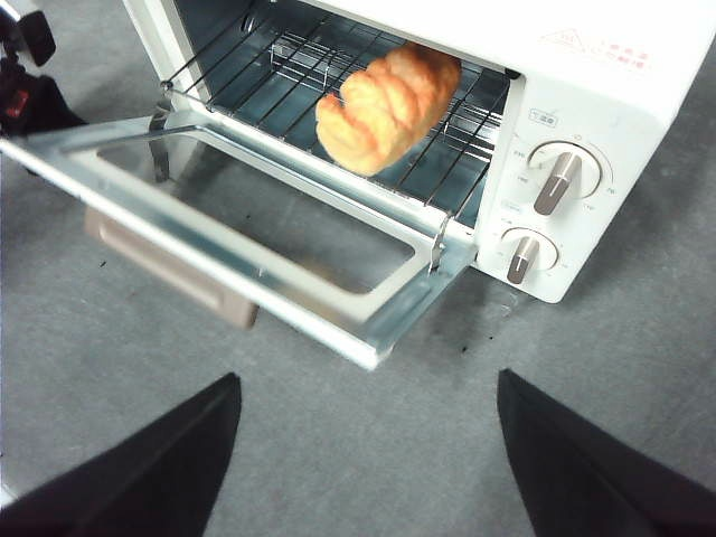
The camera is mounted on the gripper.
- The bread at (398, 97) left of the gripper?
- Nope.
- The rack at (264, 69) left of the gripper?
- Yep.
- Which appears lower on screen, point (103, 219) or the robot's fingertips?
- The robot's fingertips.
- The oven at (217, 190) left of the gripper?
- Yep.
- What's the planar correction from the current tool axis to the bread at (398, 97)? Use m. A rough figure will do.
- 0.02 meters to the right, 0.06 meters up.
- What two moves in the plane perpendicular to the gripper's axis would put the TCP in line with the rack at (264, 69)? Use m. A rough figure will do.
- 0.10 meters to the left, 0.07 meters up.
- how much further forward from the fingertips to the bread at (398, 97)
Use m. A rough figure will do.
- 0.23 meters.
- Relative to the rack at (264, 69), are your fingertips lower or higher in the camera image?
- Lower.
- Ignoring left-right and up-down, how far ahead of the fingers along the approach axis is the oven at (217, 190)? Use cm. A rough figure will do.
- 35 centimeters.
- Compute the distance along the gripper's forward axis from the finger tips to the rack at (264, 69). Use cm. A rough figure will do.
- 42 centimeters.
